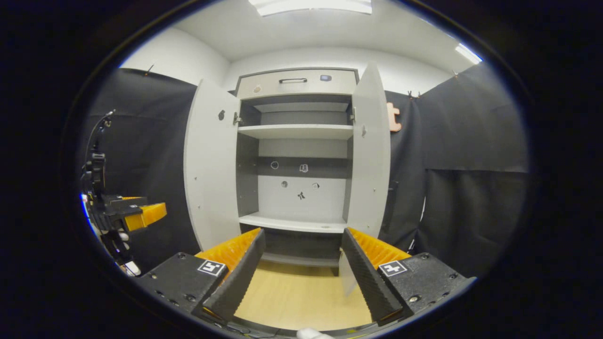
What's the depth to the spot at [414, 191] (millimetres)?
981
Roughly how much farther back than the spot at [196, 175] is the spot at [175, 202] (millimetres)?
436
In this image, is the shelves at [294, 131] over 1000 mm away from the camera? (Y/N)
N
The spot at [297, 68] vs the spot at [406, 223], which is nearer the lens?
spot at [297, 68]
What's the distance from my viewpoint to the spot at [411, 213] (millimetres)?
990
